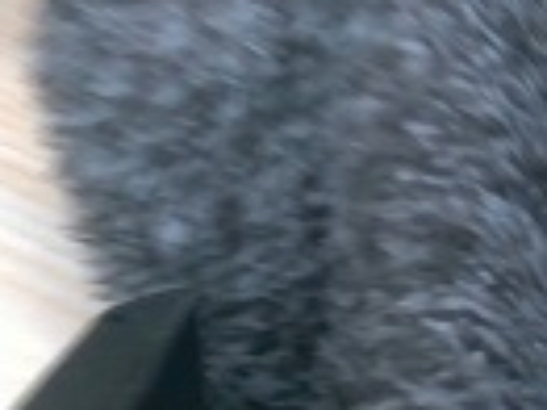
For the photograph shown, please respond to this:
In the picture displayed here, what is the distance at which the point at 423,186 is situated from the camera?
8.1 centimetres

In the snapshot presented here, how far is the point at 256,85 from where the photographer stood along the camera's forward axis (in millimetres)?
112

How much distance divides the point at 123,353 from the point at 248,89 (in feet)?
0.139

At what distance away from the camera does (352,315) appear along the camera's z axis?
7.9 cm

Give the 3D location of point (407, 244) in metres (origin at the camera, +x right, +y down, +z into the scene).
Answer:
(0.012, 0.003, 0.078)

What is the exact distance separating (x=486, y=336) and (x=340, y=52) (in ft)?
0.123

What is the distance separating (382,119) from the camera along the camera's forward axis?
0.087 meters

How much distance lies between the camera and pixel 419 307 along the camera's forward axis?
74 millimetres

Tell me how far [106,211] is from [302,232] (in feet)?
0.079

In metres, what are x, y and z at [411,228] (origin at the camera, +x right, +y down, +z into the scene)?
(0.012, 0.002, 0.079)

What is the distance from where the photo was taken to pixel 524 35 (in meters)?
0.091

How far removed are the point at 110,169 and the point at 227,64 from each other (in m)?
0.020

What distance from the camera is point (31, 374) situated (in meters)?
0.137

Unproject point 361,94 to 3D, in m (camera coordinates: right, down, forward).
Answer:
(0.009, -0.011, 0.091)

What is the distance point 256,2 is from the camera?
0.375ft

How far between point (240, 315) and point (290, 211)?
0.012m

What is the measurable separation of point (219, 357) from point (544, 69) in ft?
0.149

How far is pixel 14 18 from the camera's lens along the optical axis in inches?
6.49
